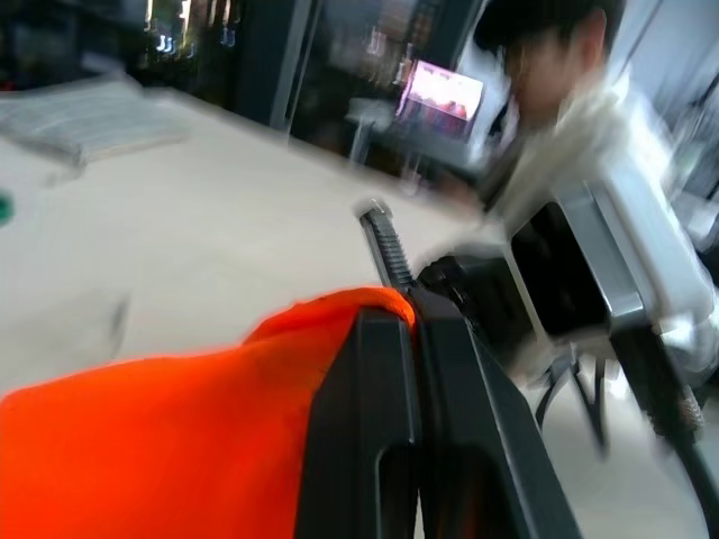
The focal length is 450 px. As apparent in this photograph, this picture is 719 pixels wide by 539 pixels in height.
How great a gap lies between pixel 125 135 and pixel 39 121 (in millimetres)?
84

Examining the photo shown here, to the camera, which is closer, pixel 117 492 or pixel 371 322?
pixel 371 322

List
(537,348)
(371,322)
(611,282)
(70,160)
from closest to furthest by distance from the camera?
1. (371,322)
2. (611,282)
3. (537,348)
4. (70,160)

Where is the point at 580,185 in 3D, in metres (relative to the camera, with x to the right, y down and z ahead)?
(0.060, -0.023, 0.119)

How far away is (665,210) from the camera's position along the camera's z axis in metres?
0.11

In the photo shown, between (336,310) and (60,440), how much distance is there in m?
0.11

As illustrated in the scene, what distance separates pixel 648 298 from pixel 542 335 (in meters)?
0.03

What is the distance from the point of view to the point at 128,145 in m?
0.52

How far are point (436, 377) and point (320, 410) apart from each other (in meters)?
0.02

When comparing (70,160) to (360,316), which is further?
(70,160)

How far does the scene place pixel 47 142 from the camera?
472mm

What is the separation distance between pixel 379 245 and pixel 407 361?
0.232 ft

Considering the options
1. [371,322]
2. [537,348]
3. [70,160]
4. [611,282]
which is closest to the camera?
[371,322]

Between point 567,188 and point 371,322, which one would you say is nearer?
point 371,322

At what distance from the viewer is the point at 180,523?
0.376 ft

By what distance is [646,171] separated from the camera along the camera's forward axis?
0.12 metres

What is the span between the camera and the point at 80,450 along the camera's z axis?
0.451 feet

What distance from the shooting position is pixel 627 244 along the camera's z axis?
0.363 ft

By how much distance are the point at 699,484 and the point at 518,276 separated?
0.07 meters

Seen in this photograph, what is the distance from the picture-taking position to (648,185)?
0.12m

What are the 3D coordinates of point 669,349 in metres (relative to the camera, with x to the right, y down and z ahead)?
(0.075, 0.020, 0.106)

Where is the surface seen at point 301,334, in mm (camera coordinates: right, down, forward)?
(-14, 16, 111)

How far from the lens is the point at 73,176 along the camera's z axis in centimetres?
43.1
